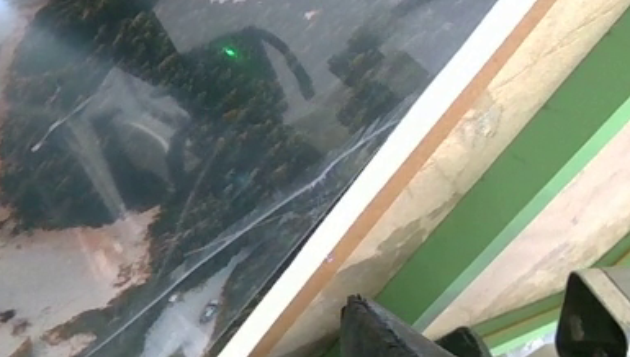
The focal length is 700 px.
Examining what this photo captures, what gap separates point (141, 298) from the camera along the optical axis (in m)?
0.18

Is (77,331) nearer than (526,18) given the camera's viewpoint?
Yes

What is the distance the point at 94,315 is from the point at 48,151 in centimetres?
6.5

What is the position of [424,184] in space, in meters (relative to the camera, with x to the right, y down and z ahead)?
(0.035, 0.002, 0.240)

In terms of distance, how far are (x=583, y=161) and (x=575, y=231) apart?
201mm

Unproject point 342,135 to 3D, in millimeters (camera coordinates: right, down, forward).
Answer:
(6, -11, 182)

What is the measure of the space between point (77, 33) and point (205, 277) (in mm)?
100

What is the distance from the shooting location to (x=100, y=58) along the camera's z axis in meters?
0.11

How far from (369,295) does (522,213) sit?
70mm

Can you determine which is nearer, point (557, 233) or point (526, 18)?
point (526, 18)

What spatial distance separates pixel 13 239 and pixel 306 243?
0.10m

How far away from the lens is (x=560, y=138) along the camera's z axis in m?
0.25

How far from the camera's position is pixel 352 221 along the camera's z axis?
227 mm

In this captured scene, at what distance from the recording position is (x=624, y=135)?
0.34 meters

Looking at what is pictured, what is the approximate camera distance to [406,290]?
0.28 m

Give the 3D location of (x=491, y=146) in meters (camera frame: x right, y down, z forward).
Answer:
(0.059, -0.011, 0.251)

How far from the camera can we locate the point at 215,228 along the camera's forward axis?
17.7 cm

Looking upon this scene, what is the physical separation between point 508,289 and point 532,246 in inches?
2.27

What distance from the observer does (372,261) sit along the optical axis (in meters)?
0.26

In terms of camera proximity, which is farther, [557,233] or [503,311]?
[503,311]

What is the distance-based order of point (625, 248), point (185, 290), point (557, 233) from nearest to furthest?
point (185, 290) < point (557, 233) < point (625, 248)

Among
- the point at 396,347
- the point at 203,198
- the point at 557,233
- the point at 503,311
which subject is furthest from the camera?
the point at 503,311

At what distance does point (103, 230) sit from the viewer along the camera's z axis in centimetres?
14.9
